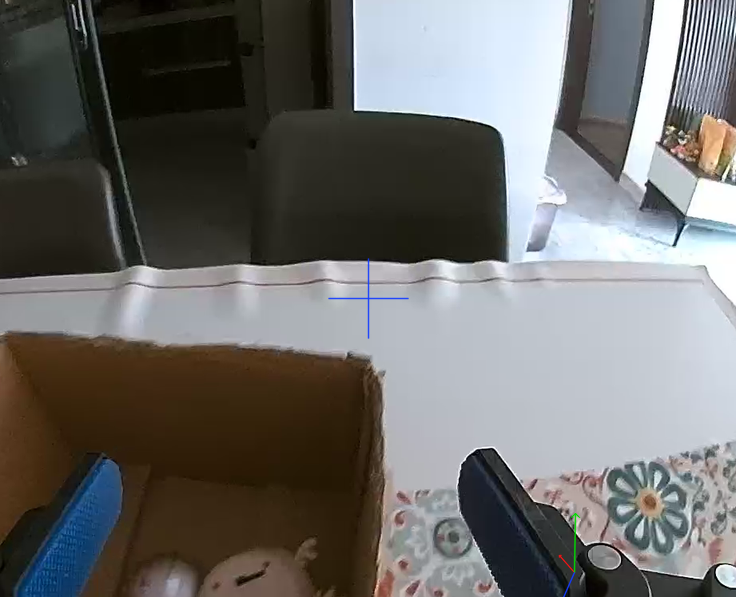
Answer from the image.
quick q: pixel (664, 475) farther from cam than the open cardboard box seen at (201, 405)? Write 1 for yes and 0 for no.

1

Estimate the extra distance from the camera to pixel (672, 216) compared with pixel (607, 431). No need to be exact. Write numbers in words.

Two hundred centimetres

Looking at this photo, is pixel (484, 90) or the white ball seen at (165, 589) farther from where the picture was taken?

Pixel (484, 90)

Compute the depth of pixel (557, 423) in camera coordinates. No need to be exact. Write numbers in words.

Forty-two centimetres

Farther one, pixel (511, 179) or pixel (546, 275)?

Pixel (511, 179)

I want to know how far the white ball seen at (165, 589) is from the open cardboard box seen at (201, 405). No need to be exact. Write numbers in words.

Twelve centimetres

